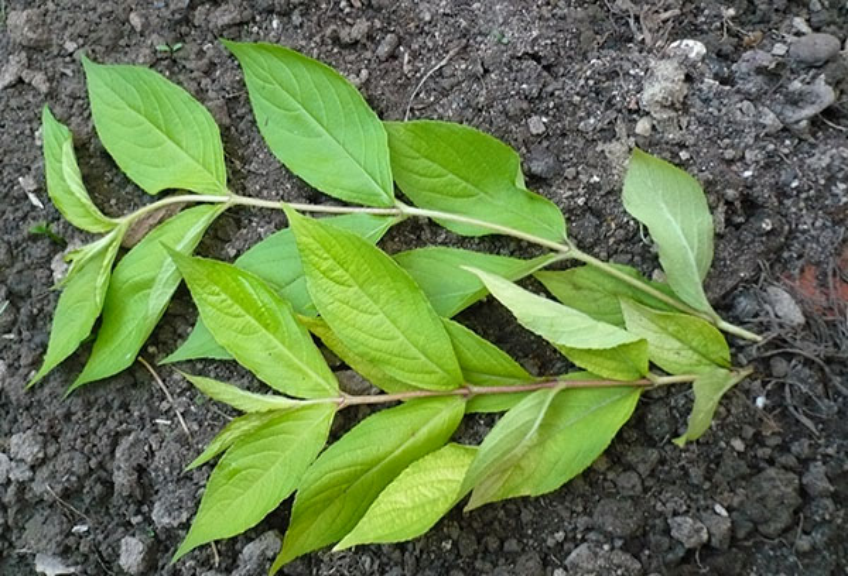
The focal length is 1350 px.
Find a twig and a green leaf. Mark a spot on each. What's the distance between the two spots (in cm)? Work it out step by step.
Twig: pixel (167, 396), depth ~ 50.9 cm
Green leaf: pixel (280, 277), depth ~ 49.2 cm
Difference across the image ~ 6.3 cm
Depth difference = 50.9 - 49.2 = 1.7 cm
Distance = sqrt(difference across the image**2 + depth difference**2) = sqrt(6.3**2 + 1.7**2) = 6.5 cm
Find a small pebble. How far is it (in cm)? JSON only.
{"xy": [814, 48], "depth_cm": 49.6}
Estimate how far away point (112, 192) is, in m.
0.532
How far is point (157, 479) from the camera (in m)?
0.503
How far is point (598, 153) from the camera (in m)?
0.506
